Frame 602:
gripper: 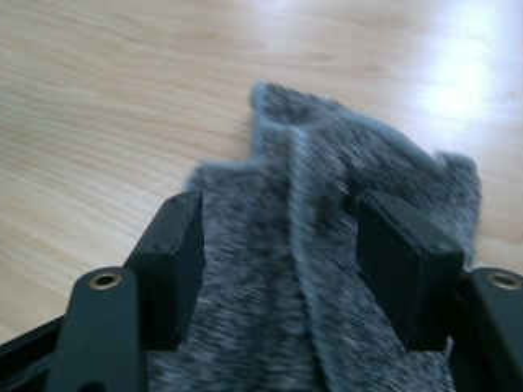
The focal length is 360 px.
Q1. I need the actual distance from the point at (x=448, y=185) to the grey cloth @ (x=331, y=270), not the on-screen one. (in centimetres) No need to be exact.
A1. 8

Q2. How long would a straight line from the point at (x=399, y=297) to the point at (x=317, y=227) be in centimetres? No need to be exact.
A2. 9

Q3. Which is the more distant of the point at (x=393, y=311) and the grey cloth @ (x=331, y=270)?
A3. grey cloth @ (x=331, y=270)

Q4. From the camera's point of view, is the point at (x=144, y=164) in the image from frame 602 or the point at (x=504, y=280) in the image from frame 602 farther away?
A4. point at (x=144, y=164) in the image from frame 602

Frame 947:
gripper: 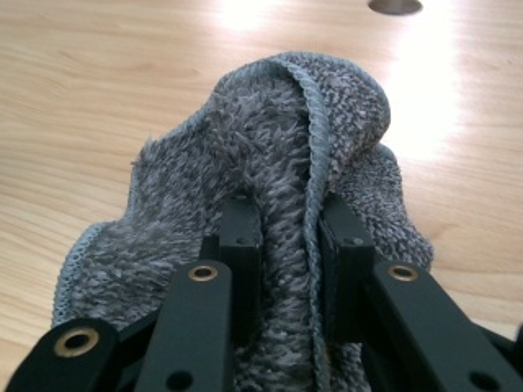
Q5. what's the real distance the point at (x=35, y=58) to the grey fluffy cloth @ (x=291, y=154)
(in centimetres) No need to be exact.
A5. 32

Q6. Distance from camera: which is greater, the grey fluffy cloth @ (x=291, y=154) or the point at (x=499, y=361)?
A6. grey fluffy cloth @ (x=291, y=154)

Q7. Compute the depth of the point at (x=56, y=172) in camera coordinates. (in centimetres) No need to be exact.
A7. 21

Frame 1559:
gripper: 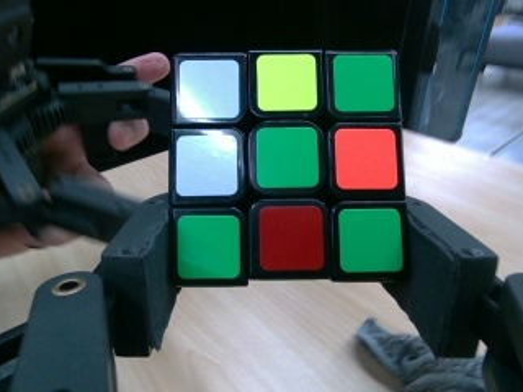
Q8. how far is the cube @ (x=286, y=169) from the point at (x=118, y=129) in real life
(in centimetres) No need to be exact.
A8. 15

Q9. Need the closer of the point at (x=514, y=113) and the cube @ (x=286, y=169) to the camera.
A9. cube @ (x=286, y=169)

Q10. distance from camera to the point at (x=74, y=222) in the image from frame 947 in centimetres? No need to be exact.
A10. 18

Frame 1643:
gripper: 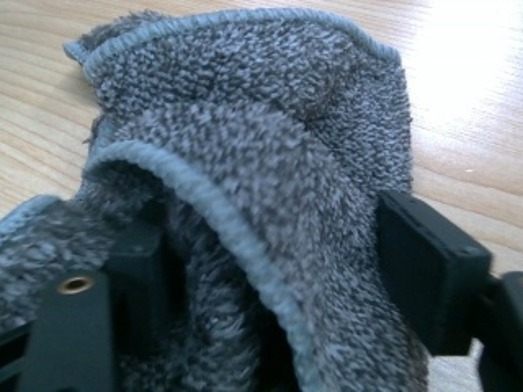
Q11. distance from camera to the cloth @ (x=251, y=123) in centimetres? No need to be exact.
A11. 7

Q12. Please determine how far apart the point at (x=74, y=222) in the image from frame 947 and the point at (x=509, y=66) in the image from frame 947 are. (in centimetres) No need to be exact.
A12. 31

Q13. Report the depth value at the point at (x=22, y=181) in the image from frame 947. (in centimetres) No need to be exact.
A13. 20

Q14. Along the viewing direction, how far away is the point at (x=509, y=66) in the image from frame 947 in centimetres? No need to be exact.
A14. 26

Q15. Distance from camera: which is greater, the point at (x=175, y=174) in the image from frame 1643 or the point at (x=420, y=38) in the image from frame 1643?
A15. point at (x=420, y=38) in the image from frame 1643

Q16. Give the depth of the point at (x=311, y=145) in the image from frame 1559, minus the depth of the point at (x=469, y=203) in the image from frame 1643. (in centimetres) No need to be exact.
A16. -4

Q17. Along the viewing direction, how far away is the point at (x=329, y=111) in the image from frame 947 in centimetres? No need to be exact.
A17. 9

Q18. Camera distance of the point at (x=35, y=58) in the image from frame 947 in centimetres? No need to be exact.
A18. 31

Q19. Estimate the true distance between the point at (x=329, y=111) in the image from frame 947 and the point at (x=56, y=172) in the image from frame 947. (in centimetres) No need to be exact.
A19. 18

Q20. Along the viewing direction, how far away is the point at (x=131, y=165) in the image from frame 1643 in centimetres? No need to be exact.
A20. 8

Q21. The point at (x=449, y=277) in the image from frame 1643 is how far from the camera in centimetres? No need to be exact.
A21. 7

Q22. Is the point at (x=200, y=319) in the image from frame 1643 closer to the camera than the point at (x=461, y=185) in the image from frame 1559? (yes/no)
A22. Yes

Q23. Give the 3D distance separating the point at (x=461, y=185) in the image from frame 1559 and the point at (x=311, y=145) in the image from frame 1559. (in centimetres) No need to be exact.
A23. 41

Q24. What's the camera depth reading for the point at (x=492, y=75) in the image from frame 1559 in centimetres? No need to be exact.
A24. 304

